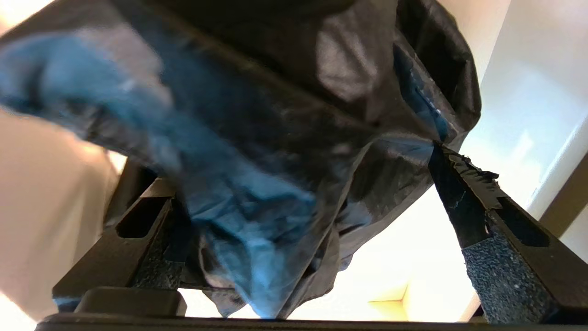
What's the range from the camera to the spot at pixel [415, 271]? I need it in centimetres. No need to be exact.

31 cm

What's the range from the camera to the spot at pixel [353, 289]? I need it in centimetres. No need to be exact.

32 cm

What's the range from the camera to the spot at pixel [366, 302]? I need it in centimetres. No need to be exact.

34 cm

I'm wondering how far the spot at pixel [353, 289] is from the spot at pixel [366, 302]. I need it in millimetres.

33 mm

